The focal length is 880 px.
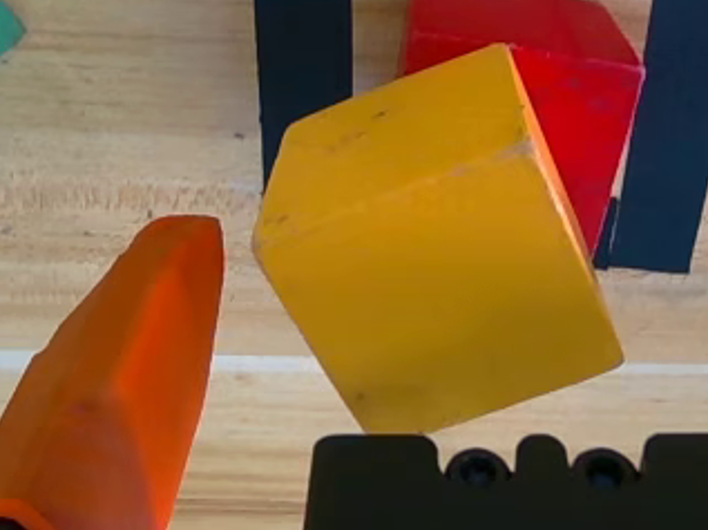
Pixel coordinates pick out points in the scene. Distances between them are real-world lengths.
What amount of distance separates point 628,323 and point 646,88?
0.06 m

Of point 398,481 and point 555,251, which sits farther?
point 555,251

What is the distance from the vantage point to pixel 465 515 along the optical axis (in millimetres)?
76

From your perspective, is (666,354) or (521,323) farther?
(666,354)

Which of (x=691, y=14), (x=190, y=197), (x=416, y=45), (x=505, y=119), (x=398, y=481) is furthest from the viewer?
(x=190, y=197)

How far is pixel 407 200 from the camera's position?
110mm

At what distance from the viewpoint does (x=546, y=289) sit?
115mm

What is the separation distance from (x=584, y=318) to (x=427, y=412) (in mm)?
27

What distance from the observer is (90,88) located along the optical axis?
0.19m

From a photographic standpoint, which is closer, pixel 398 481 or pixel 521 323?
pixel 398 481

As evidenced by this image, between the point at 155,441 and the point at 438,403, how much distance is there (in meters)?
0.04

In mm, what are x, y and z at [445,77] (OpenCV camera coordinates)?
(14, -28, 128)

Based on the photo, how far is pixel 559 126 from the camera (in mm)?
146

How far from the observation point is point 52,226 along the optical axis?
0.689ft

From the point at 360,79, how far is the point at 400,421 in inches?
3.32

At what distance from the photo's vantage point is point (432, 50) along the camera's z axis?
14.6 cm

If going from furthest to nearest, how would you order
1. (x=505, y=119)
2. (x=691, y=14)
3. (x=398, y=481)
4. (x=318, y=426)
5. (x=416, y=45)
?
(x=318, y=426)
(x=691, y=14)
(x=416, y=45)
(x=505, y=119)
(x=398, y=481)

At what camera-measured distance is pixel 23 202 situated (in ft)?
0.68

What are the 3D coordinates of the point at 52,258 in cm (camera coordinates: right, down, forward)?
(-7.1, -0.2, 21.5)

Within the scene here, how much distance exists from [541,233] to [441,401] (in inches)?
1.20

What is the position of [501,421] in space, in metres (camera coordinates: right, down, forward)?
(0.040, 0.041, 0.235)

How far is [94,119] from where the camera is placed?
0.639 ft
